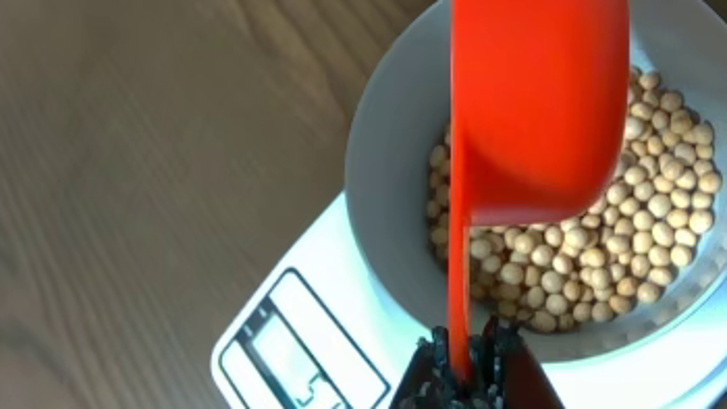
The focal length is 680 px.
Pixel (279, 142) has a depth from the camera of 33.3 cm.
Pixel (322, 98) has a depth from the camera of 32.7 cm.
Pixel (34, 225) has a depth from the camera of 40.0 cm.
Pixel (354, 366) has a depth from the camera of 26.2 cm.
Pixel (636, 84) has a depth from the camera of 20.7 cm.
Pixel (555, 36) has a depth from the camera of 10.0 cm.
